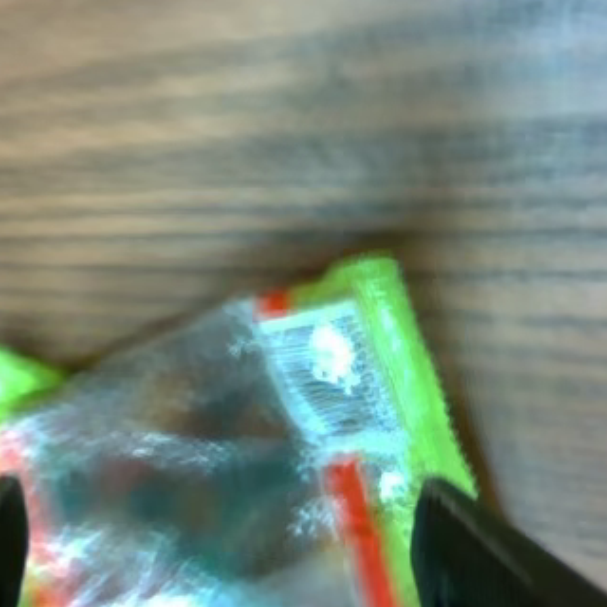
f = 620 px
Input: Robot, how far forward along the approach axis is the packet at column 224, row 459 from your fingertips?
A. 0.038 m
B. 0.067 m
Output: A
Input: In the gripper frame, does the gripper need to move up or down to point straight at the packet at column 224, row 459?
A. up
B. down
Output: B
